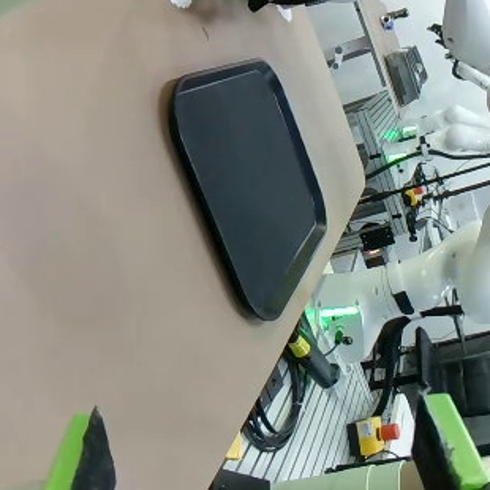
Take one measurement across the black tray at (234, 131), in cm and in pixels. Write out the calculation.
True size ~ 28.6 cm
Edge pixels: (211, 70), (293, 289)
Size in the image = sqrt((293 - 211)**2 + (289 - 70)**2) = 234 px
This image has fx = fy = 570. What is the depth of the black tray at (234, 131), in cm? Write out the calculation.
Distance from the camera = focal length * true size / size in the image = 570 * 28.6 / 234 = 69.7 cm
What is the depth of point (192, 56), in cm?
65.1
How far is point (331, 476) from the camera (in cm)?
75.3
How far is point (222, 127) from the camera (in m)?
0.667
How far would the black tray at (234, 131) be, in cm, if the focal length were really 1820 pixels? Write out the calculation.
Distance from the camera = focal length * true size / size in the image = 1820 * 28.6 / 234 = 222.4 cm
